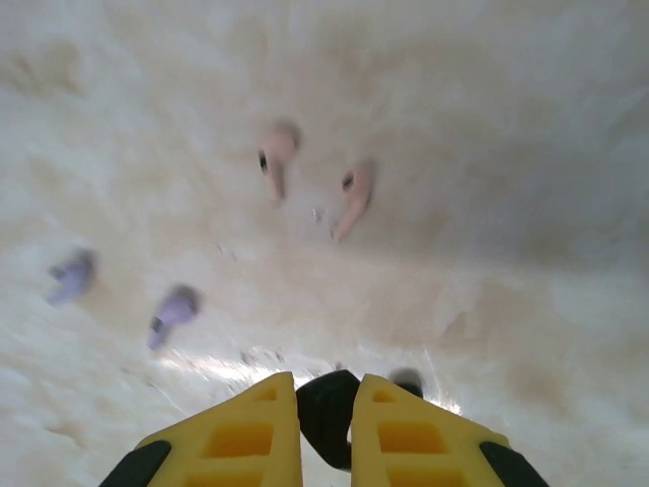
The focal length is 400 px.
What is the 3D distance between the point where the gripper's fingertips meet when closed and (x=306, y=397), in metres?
0.007

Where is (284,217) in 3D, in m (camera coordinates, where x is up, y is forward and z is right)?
(0.014, 0.186, -0.019)

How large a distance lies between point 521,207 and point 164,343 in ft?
0.59

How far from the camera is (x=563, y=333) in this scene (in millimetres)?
169

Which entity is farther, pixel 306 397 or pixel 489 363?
pixel 489 363

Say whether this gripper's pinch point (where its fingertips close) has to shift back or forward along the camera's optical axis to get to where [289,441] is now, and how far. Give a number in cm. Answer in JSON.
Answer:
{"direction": "back", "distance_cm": 2.9}

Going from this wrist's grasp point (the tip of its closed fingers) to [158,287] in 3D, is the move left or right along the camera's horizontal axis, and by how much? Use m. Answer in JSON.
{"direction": "left", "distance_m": 0.084}

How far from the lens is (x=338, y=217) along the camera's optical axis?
181 mm

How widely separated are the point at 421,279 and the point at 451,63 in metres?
0.09

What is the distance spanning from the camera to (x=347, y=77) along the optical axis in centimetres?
17.6

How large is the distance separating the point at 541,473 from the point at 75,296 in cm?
24.1

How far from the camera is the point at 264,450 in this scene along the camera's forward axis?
0.07 metres

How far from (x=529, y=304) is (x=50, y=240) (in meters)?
0.24

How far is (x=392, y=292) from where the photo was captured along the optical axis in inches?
7.08

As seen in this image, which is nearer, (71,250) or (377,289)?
(377,289)

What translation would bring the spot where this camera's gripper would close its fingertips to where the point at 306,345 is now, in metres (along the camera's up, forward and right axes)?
(-0.011, 0.095, -0.009)

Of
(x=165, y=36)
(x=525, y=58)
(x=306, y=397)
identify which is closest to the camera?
(x=306, y=397)

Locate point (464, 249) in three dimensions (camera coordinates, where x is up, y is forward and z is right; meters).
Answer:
(-0.001, 0.173, 0.061)

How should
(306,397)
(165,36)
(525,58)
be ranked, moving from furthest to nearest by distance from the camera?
(165,36) > (525,58) > (306,397)

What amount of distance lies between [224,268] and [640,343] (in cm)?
18.4

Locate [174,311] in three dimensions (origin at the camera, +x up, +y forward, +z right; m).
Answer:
(-0.031, 0.192, -0.072)

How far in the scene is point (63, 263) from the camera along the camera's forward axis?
208mm

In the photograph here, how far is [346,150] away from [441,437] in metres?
0.14

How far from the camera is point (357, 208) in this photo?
0.18 m

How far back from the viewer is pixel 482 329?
0.572 feet

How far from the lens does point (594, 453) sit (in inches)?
6.71
